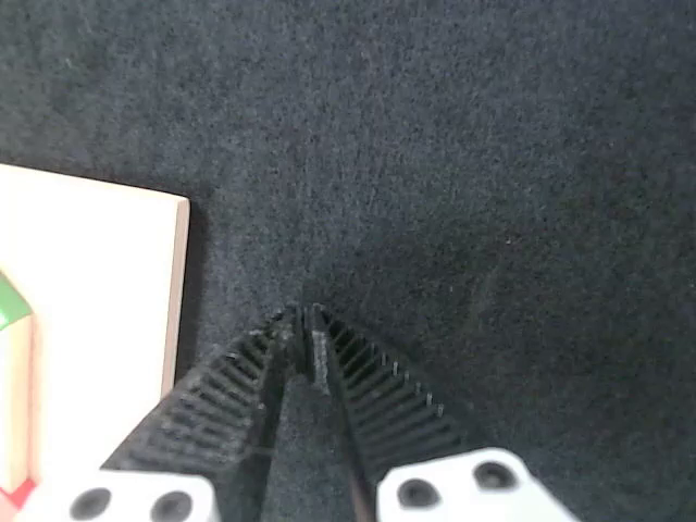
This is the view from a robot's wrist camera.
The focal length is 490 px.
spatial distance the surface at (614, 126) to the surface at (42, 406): 157 millimetres
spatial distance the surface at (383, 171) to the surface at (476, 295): 38 millimetres
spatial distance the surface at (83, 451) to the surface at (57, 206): 66 millimetres
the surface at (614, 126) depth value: 112 millimetres
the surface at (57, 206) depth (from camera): 117 millimetres
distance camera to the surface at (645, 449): 128 millimetres
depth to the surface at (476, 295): 121 millimetres
